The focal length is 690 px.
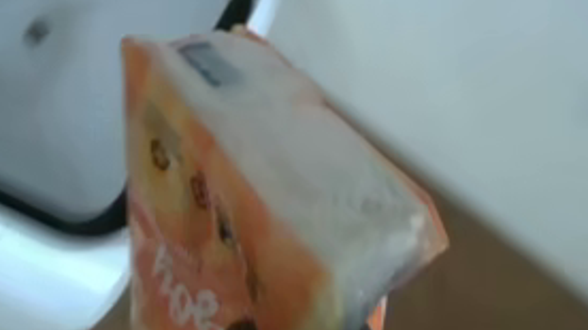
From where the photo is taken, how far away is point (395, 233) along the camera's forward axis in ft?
0.306

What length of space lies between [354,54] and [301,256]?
19.3 cm

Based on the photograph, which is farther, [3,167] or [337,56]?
[337,56]

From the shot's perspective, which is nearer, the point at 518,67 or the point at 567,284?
the point at 518,67

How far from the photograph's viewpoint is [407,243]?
9.4 cm

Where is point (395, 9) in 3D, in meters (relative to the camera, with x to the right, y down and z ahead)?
(0.035, -0.054, 0.239)

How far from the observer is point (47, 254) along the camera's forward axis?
164 millimetres

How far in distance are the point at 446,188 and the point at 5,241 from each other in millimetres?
230

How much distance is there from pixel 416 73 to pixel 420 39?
0.021m

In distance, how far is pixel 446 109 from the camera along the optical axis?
0.924 feet

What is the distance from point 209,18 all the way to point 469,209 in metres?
0.216

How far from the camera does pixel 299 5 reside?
254 mm

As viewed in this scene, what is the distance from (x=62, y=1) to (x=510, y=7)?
0.454 ft

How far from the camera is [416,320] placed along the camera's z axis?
320 millimetres

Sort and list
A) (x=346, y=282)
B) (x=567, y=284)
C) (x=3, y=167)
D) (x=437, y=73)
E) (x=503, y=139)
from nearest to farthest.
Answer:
(x=346, y=282)
(x=3, y=167)
(x=437, y=73)
(x=503, y=139)
(x=567, y=284)

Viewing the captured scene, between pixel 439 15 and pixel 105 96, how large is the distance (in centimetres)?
12.1

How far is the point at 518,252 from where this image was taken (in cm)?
37.2

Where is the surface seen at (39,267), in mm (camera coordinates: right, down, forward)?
(-60, 24, 164)

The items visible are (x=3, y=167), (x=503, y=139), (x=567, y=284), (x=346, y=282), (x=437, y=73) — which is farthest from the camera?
(x=567, y=284)

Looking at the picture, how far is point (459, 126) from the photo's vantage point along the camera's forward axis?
0.949ft

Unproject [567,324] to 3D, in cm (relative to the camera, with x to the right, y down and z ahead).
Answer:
(15.1, 8.7, 39.0)

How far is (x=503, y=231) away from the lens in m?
0.360

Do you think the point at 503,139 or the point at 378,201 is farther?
the point at 503,139
